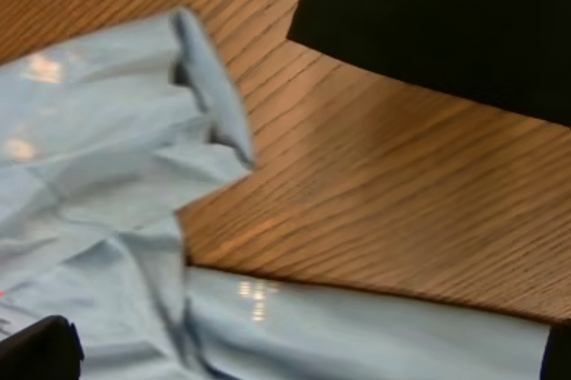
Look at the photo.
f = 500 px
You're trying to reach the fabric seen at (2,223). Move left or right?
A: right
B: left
B
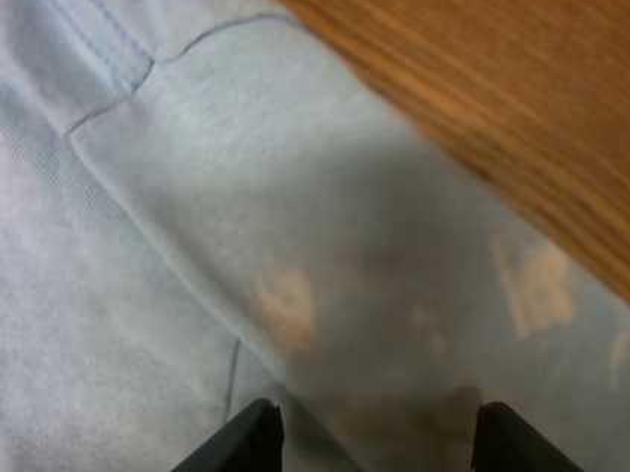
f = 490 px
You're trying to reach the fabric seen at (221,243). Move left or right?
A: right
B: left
B
